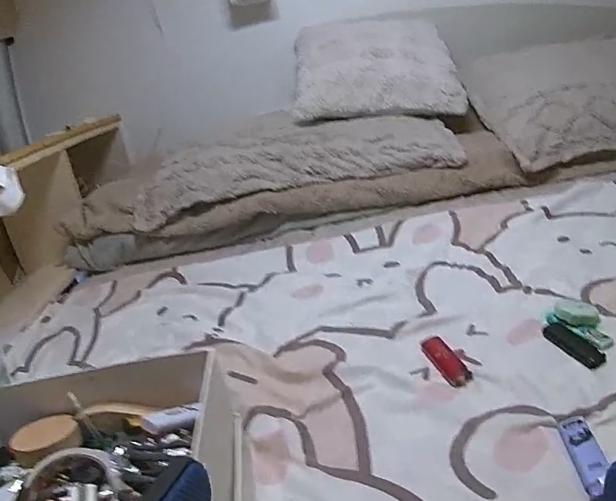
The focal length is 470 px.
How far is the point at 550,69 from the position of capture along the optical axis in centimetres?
96.3

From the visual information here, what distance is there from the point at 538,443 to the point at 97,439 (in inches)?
14.08

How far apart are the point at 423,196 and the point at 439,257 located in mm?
263

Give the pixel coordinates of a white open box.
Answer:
[220,415]

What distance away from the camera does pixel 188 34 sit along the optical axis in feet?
3.946

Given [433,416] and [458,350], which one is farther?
[458,350]

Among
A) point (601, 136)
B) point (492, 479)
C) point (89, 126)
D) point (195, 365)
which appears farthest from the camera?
point (89, 126)

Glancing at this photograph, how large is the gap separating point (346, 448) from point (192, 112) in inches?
44.98

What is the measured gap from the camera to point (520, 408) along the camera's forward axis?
1.130ft

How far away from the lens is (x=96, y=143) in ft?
4.213

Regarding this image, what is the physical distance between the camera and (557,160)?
2.782ft

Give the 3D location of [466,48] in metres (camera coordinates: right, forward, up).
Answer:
(0.411, 1.185, 0.581)

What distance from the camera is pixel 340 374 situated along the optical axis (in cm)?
46.7

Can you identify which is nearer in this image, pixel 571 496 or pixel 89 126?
pixel 571 496

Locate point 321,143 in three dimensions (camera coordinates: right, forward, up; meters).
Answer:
(0.023, 0.944, 0.216)

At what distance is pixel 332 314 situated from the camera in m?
0.584

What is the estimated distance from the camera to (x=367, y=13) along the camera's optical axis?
1175 millimetres

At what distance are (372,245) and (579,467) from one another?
503 millimetres
